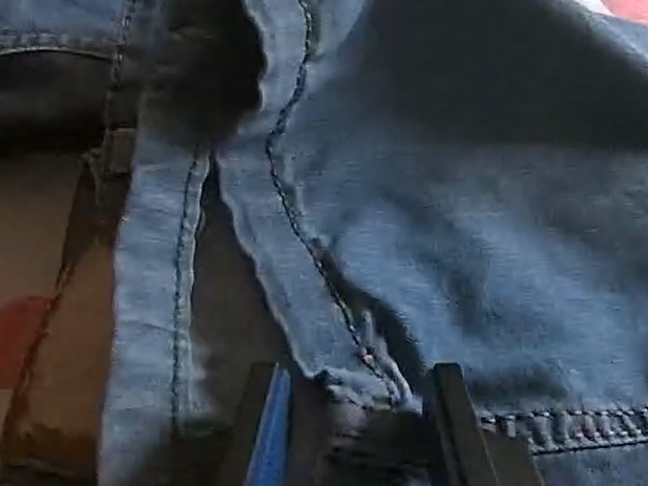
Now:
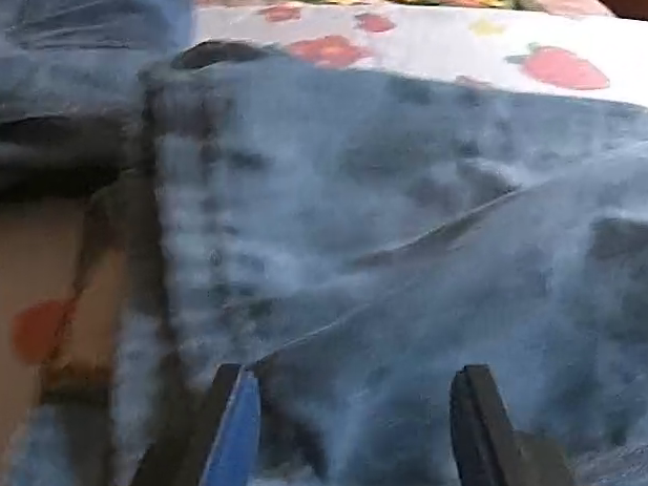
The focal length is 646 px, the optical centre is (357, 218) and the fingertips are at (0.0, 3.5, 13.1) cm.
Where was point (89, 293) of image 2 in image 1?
[65, 301]
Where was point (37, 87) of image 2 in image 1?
[15, 16]
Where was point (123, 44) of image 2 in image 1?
out of view
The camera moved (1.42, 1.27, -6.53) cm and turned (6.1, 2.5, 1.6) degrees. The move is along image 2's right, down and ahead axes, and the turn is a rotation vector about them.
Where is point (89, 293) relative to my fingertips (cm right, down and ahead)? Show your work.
In image 1: (65, 301)
Lens distortion: large, but it has little effect on this depth
Without the rotation = (65, 301) rotated by (-6.1, -2.5, -1.6) degrees = (27, 384)
Shift in y = 384 - 293 = 91 px
Pixels from centre = 384 - 218 = 166 px
Depth = (focal length · move down - pixels from centre · move ahead) / shift = (646 · 1.27 - 166 · (-6.53)) / 91 = (820.42 - (-1083.98)) / 91 = 1904.4 / 91 = 20.9 cm
Right of the camera ≈ -9.3 cm
Down from the camera ≈ 2.6 cm
From the fingertips = (right, down, depth) - fingertips = (-9.3, 2.6, 20.9) - (0.0, 3.5, 13.1) = (-9.3, -0.9, 7.8) cm
Between the fingers? no
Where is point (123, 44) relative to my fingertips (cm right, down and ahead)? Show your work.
In image 1: out of view, so can't triangulate
Depth by eye ≈ 32.9 cm
Right of the camera ≈ -12.8 cm
Down from the camera ≈ -9.6 cm
From the fingertips = (right, down, depth) - fingertips = (-12.8, -9.6, 32.9) - (0.0, 3.5, 13.1) = (-12.8, -13.1, 19.8) cm
Between the fingers? no
